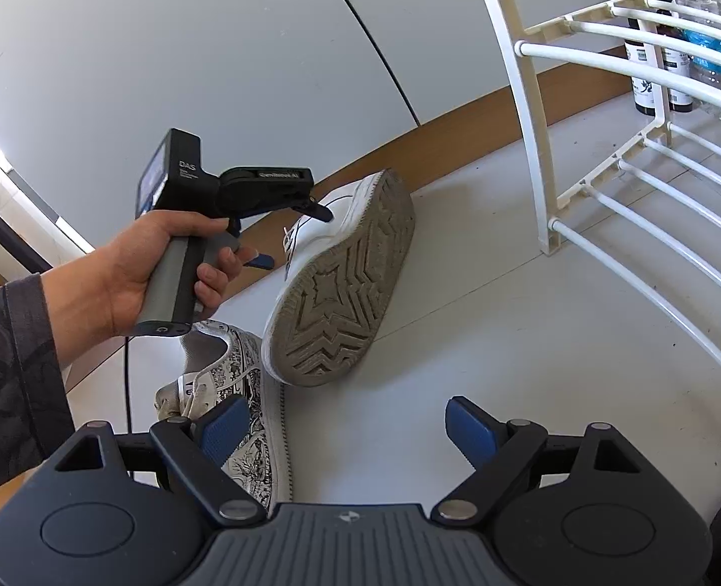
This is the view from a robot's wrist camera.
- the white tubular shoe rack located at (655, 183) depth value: 28.6 centimeters
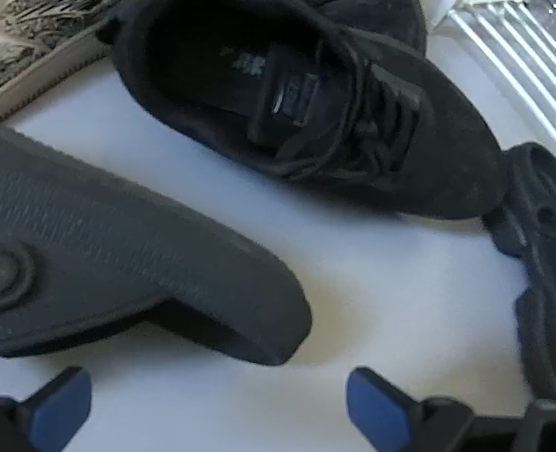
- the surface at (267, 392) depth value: 26.7 centimeters
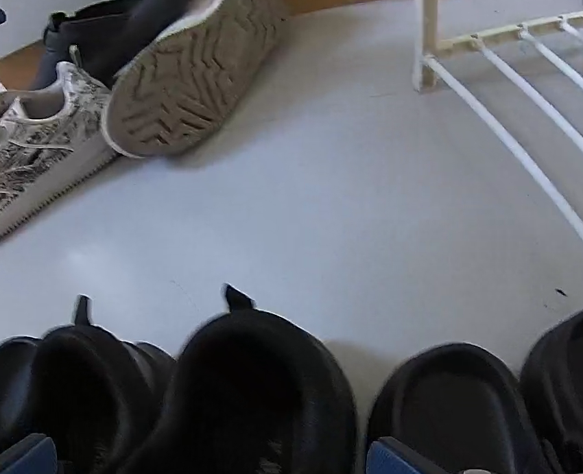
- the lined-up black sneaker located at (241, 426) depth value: 27.7 centimeters
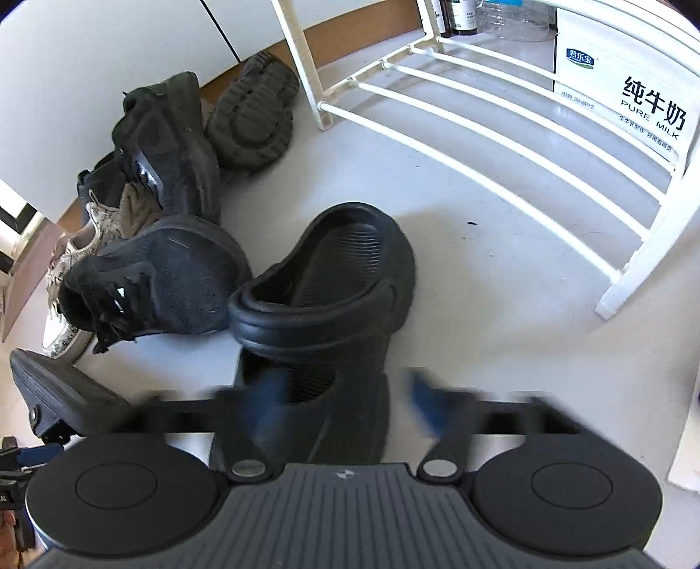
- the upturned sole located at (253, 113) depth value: 36.0 centimeters
